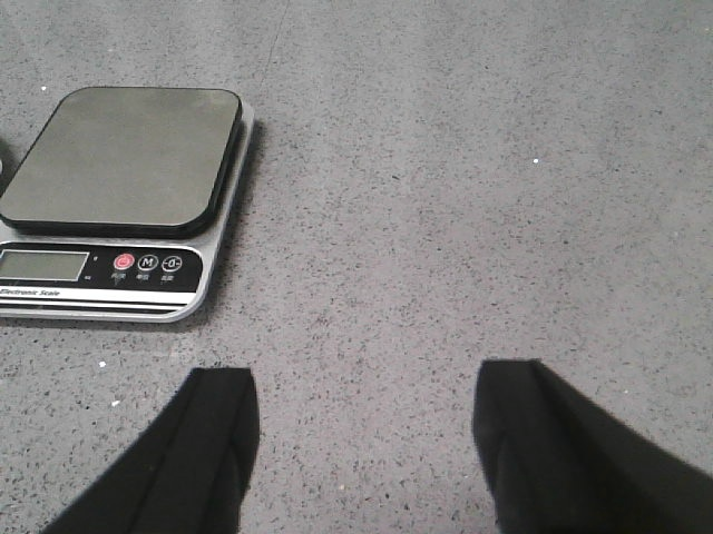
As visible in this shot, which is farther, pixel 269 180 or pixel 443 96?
pixel 443 96

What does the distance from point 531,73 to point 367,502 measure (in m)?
0.394

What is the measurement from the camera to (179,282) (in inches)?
12.70

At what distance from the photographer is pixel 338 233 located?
1.229 feet

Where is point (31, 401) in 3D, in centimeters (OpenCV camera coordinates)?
(-17.4, 8.0, 30.0)

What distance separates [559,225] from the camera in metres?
0.376

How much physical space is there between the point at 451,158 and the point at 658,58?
245 millimetres

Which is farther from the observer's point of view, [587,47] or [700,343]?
[587,47]

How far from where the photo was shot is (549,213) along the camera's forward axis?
0.384 meters

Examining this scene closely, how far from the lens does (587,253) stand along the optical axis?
360mm

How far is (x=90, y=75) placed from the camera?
0.504 meters

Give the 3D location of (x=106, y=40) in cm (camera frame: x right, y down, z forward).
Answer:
(-24.2, -21.0, 54.3)

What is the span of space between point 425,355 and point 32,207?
25.7 centimetres

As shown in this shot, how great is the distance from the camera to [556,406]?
92 millimetres

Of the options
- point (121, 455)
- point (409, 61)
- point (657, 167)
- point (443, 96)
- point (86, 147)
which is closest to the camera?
point (121, 455)

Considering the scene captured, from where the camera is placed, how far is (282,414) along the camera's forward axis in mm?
292

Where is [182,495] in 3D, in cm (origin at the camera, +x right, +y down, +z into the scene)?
(-2.3, 3.2, 7.3)

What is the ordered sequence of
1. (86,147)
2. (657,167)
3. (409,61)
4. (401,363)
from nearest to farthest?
(401,363), (86,147), (657,167), (409,61)

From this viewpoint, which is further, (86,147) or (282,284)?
(86,147)

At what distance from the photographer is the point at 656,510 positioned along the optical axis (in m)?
0.065

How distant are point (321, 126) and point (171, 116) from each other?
4.63 inches

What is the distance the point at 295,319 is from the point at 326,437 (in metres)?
0.075

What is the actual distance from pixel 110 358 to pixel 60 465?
0.199 ft
